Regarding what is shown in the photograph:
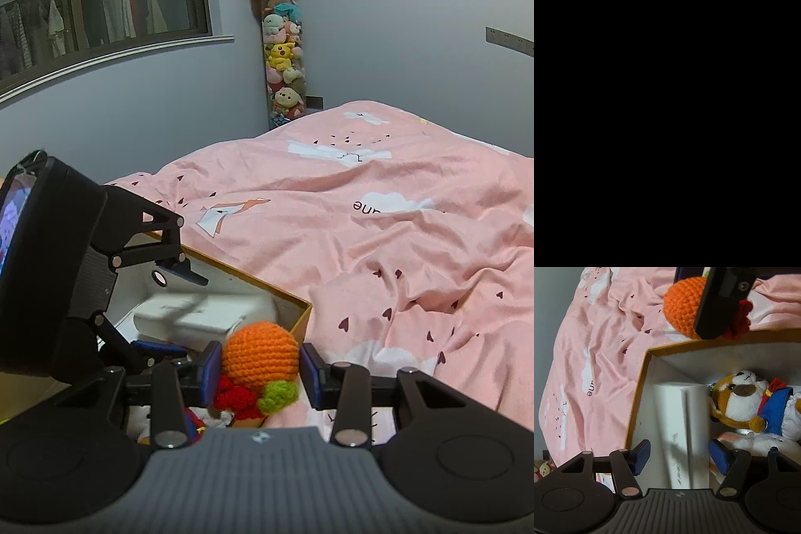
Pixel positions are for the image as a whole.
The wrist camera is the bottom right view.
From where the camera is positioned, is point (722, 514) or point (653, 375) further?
point (653, 375)

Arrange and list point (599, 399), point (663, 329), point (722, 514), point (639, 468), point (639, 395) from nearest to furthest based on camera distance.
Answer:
1. point (722, 514)
2. point (639, 468)
3. point (639, 395)
4. point (663, 329)
5. point (599, 399)

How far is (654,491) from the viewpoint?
0.06 meters

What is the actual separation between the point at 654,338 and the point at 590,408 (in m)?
0.21

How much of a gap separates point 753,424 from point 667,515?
0.330ft

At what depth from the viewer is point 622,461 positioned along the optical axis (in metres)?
0.09

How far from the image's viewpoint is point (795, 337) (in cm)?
8.1

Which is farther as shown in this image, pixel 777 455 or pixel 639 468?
pixel 639 468

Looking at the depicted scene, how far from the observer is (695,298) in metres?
0.08

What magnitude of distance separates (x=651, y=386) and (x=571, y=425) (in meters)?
0.33

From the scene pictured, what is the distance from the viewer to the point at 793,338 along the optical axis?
82mm

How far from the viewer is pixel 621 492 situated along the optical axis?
0.06m

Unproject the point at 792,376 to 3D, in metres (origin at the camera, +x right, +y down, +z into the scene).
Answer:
(0.115, -0.023, 0.120)

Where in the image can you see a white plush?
(779, 448)

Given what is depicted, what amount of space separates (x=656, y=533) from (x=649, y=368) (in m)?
0.14

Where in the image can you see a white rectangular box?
(683, 424)

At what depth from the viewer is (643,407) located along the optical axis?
14.9 centimetres

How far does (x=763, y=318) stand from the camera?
0.14 meters

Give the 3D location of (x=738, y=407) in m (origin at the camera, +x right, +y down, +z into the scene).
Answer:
(0.059, 0.006, 0.131)
